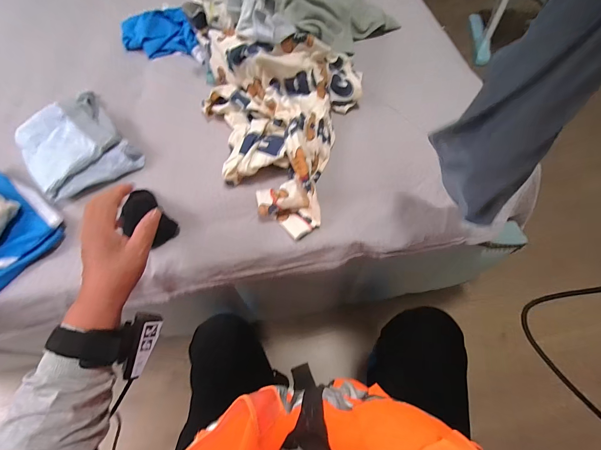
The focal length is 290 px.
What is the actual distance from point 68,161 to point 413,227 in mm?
574

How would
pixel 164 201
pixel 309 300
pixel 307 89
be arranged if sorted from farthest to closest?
pixel 309 300 → pixel 307 89 → pixel 164 201

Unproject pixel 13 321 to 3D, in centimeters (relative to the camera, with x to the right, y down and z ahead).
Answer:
(-43.0, 14.5, 42.8)

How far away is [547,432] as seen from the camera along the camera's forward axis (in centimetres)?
76.5

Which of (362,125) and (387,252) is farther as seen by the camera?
(362,125)

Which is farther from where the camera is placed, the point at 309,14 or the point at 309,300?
the point at 309,300

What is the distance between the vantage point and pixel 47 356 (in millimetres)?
276

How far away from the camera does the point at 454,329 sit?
1.708 ft

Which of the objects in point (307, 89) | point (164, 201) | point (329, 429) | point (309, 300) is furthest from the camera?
point (309, 300)

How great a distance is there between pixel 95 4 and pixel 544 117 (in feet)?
3.584

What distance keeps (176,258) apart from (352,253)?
274 mm

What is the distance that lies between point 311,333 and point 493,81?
78.0 cm

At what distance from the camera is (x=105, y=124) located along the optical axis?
52.9cm

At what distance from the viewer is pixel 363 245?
0.460 meters

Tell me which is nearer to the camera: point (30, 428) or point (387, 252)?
point (30, 428)

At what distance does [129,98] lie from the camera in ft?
1.970

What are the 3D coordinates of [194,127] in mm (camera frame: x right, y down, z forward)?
(-207, -191, 561)

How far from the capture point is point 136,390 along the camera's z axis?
0.802 metres

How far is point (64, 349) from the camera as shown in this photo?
27.7 centimetres

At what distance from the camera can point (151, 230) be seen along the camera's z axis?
1.098 feet

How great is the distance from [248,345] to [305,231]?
248 mm

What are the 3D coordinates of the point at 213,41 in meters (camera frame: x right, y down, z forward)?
(-0.166, -0.350, 0.546)

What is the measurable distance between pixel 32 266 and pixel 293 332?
0.636m
